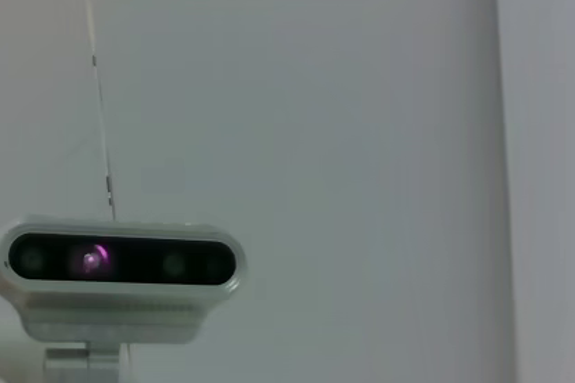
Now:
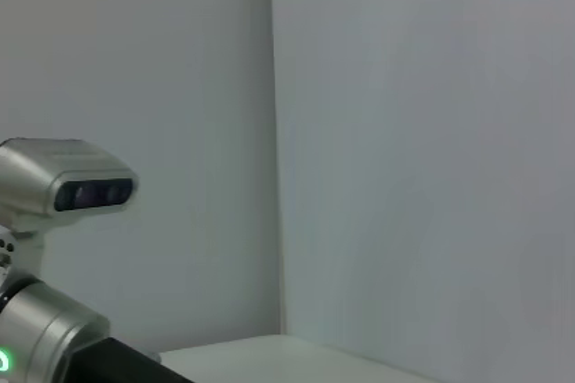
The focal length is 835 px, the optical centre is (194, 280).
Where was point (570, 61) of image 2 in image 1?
out of view
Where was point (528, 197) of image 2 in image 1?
out of view
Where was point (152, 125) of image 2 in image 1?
[376, 227]
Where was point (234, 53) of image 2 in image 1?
[472, 141]
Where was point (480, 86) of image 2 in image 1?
out of view
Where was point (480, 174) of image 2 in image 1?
out of view
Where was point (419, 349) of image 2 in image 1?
out of view
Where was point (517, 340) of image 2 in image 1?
out of view
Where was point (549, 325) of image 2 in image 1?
out of view
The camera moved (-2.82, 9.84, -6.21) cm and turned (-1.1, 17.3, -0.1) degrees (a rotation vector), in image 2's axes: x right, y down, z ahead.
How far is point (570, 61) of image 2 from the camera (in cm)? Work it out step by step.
In image 1: out of view, so can't triangulate
Estimated depth ≈ 56.3 cm
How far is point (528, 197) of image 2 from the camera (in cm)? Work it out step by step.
In image 1: out of view, so can't triangulate
Estimated depth ≈ 60.9 cm
